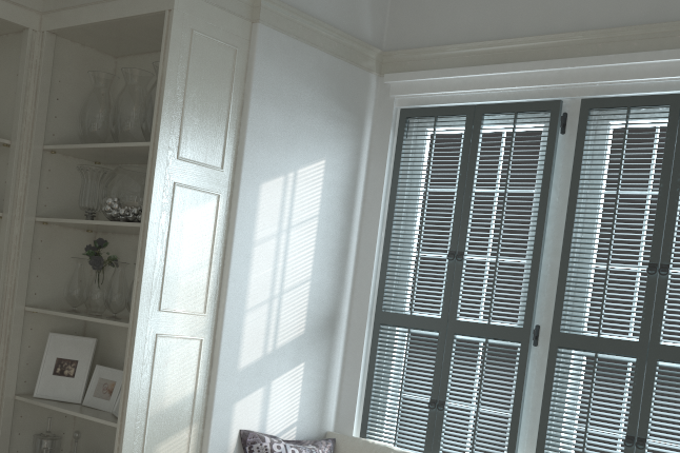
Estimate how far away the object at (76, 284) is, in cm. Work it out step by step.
Opposite edges: (84, 259), (72, 309)
True size ≈ 23.8 cm
Size in pixels = √((84 − 72)² + (309 − 259)²) = 51 px
Focal length ≈ 930 px
Depth = focal length × true size ÷ size in pixels = 930 × 23.8 ÷ 51 = 434.0 cm
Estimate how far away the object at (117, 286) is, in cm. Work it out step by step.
Opposite edges: (122, 263), (115, 316)
True size ≈ 23.7 cm
Size in pixels = √((122 − 115)² + (316 − 263)²) = 53 px
Depth = focal length × true size ÷ size in pixels = 930 × 23.7 ÷ 53 = 415.9 cm
